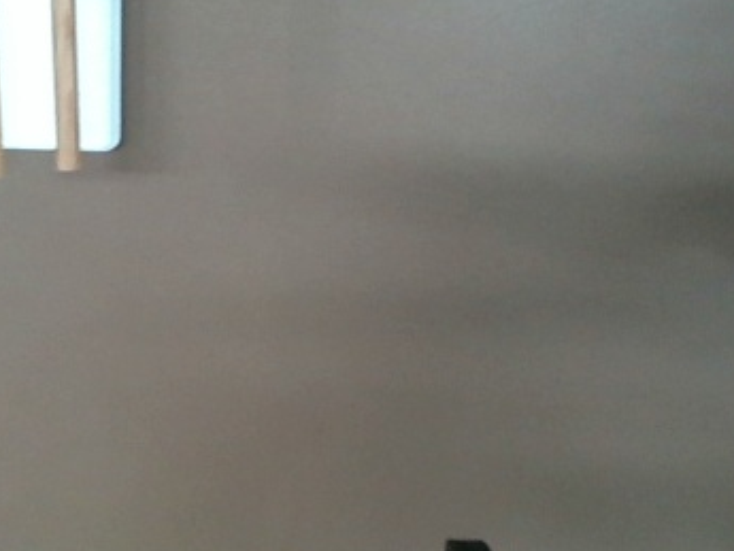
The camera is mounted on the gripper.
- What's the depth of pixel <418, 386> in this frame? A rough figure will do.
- Pixel <418, 386> appears at a camera distance of 67 cm.
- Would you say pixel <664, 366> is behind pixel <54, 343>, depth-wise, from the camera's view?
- Yes.
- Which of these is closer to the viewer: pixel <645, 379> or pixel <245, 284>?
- Between pixel <645, 379> and pixel <245, 284>, the lens is nearest to pixel <245, 284>.
